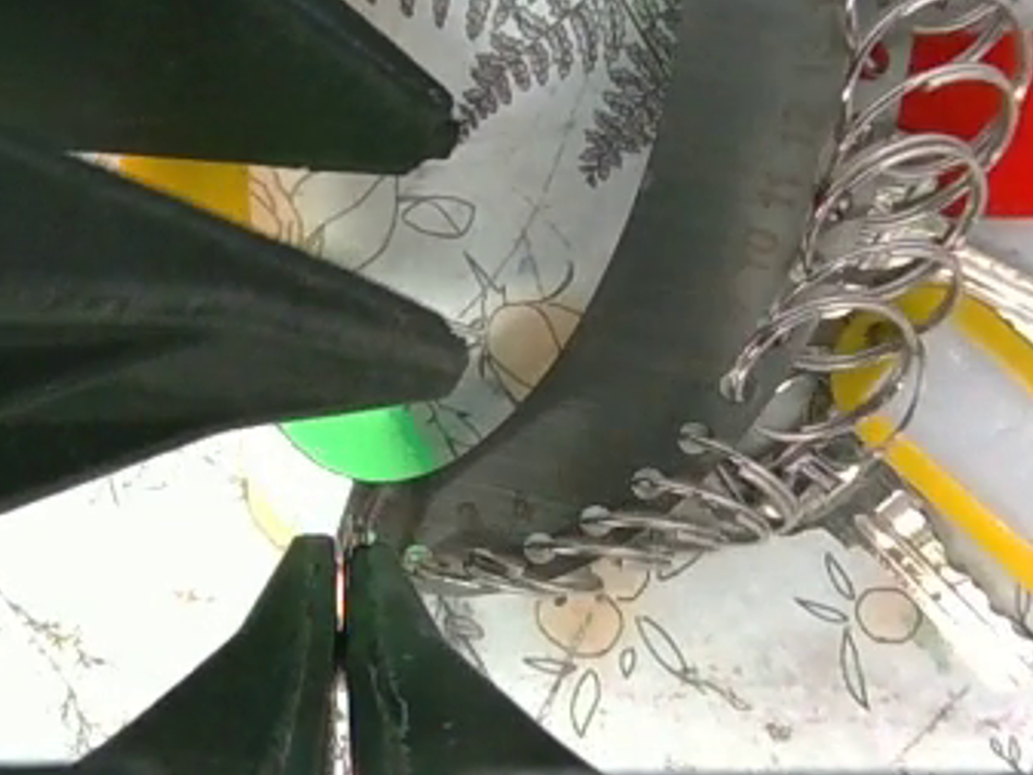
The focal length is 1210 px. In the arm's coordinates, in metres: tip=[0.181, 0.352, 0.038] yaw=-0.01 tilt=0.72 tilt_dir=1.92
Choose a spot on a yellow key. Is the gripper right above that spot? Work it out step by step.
Yellow key: at (1019, 457)
Spot straight below the gripper: (388, 525)
Error right in the image ≈ 0.080 m
Error up in the image ≈ 0.013 m
Image right, in the arm's axes = (cos(yaw), sin(yaw)) = (cos(-0.01), sin(-0.01)) = (1.000, -0.010)
Image up, in the arm's axes = (-sin(yaw), cos(yaw)) = (0.010, 1.000)
Move = error right × image right + error up × image up = 0.080 × (1.000, -0.010) + 0.013 × (0.010, 1.000) = (0.080, 0.012) m
New position = tip + move = (0.181, 0.352) + (0.080, 0.012) = (0.261, 0.364) m
Distance to move = √(0.080² + 0.012²) = 0.081 m
Lined up (within 0.02 m)? 0.081 ≥ 0.02, so no
